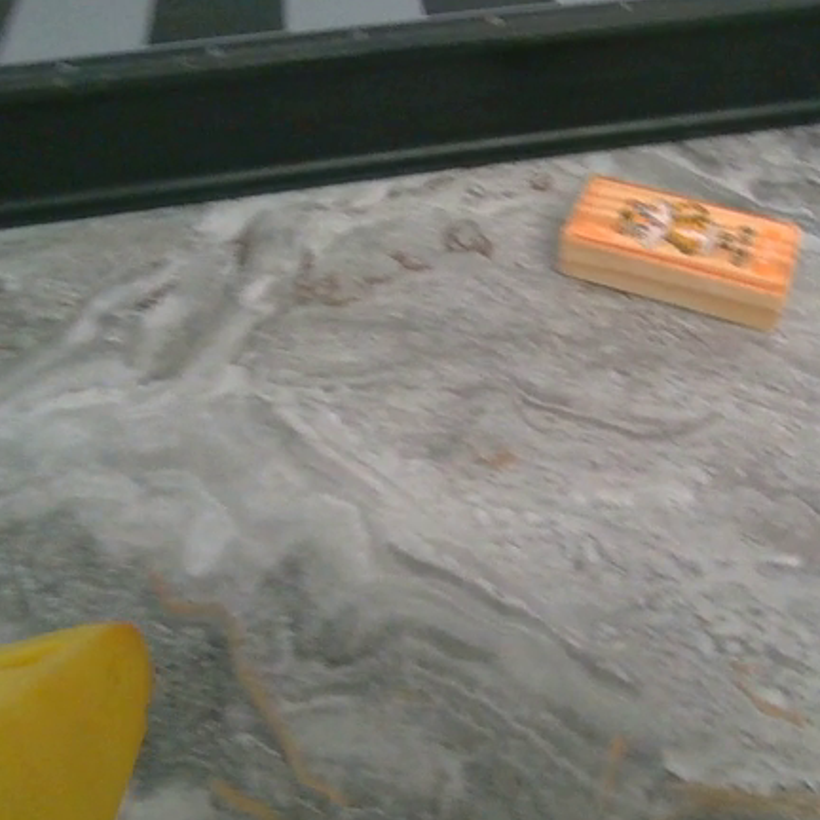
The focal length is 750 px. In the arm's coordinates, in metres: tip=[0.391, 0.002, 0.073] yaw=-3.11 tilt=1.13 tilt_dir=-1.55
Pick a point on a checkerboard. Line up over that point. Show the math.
Checkerboard: at (365, 44)
Going straight down, the gripper lands at: (515, 769)
Error right in the image ≈ -0.042 m
Error up in the image ≈ 0.174 m
Image right, in the arm's axes = (cos(yaw), sin(yaw)) = (cos(-3.11), sin(-3.11)) = (-1.000, -0.032)
Image up, in the arm's axes = (-sin(yaw), cos(yaw)) = (0.032, -1.000)
Move = error right × image right + error up × image up = -0.042 × (-1.000, -0.032) + 0.174 × (0.032, -1.000) = (0.048, -0.173) m
Target = tip + move = (0.391, 0.002) + (0.048, -0.173) = (0.439, -0.171) m
Length of the move = √(0.048² + (-0.173)²) = 0.180 m
Lined up before moving (within 0.02 m)? 0.180 ≥ 0.02, so no
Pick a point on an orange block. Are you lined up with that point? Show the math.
Orange block: at (680, 249)
Going straight down, the gripper lands at: (515, 769)
Error right in the image ≈ 0.044 m
Error up in the image ≈ 0.121 m
Image right, in the arm's axes = (cos(yaw), sin(yaw)) = (cos(-3.11), sin(-3.11)) = (-1.000, -0.032)
Image up, in the arm's axes = (-sin(yaw), cos(yaw)) = (0.032, -1.000)
Move = error right × image right + error up × image up = 0.044 × (-1.000, -0.032) + 0.121 × (0.032, -1.000) = (-0.040, -0.122) m
Target = tip + move = (0.391, 0.002) + (-0.040, -0.122) = (0.351, -0.120) m
Length of the move = √((-0.040)² + (-0.122)²) = 0.128 m
Lined up (within 0.02 m)? 0.128 ≥ 0.02, so no
